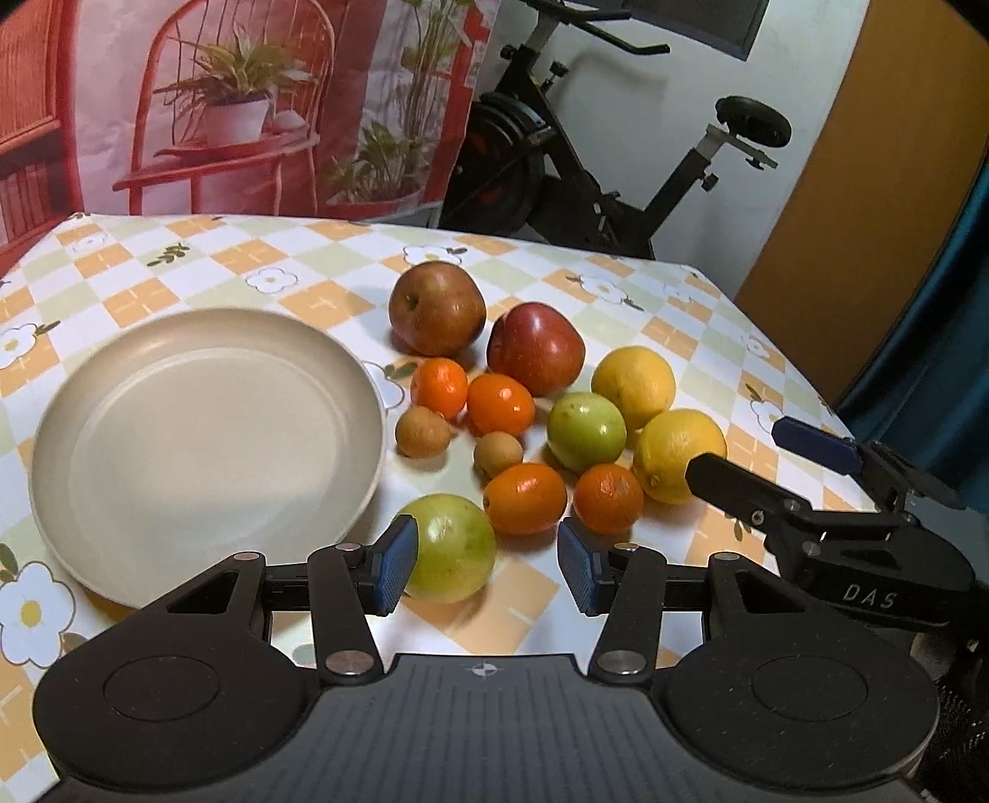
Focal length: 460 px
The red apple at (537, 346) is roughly 2.4 inches across.
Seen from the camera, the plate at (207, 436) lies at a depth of 8.4 inches.
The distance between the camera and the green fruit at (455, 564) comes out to 6.7 inches.
